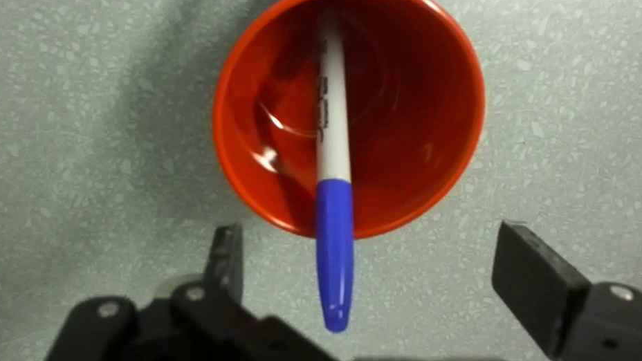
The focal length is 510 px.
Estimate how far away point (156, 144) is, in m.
0.261
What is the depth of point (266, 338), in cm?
9.4
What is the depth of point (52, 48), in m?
0.239
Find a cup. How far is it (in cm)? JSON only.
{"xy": [414, 77], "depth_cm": 21.3}
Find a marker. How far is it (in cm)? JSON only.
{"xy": [333, 155], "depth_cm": 19.3}
